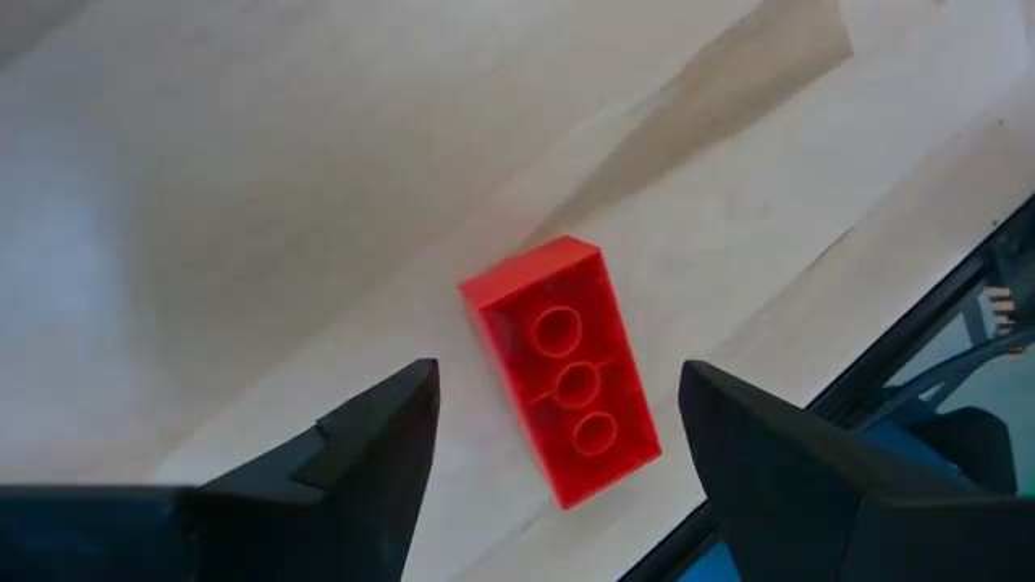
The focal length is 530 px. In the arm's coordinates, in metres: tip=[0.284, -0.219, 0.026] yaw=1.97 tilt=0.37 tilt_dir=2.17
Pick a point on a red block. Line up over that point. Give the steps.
Red block: at (540, 299)
Going straight down, the gripper lands at: (530, 350)
Gap right in the picture ≈ 0.003 m
Gap up in the picture ≈ 0.013 m
Picture right, in the arm's axes = (cos(yaw), sin(yaw)) = (cos(1.97), sin(1.97)) = (-0.389, 0.921)
Picture up, in the arm's axes = (-sin(yaw), cos(yaw)) = (-0.921, -0.389)
Move = gap right · picture right + gap up · picture up = 0.003 · (-0.389, 0.921) + 0.013 · (-0.921, -0.389) = (-0.013, -0.002) m
Target = tip + move = (0.284, -0.219) + (-0.013, -0.002) = (0.271, -0.221) m
Distance to move = √((-0.013)² + (-0.002)²) = 0.013 m
Already lined up (within 0.02 m)? 0.013 < 0.02, so yes
